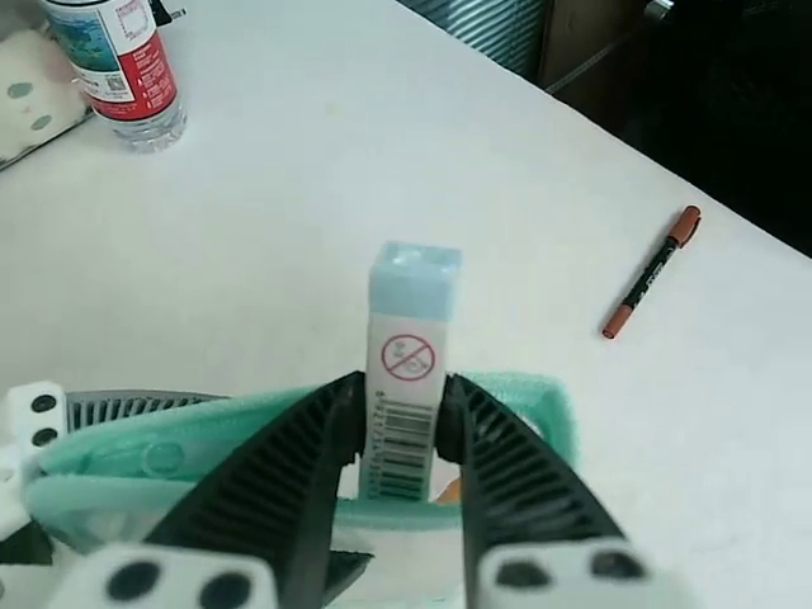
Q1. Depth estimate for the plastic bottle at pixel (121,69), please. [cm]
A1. 38 centimeters

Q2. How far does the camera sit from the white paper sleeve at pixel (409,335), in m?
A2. 0.12 meters

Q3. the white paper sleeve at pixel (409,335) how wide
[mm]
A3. 16 millimeters

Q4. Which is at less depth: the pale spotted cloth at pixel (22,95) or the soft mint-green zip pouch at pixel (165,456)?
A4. The soft mint-green zip pouch

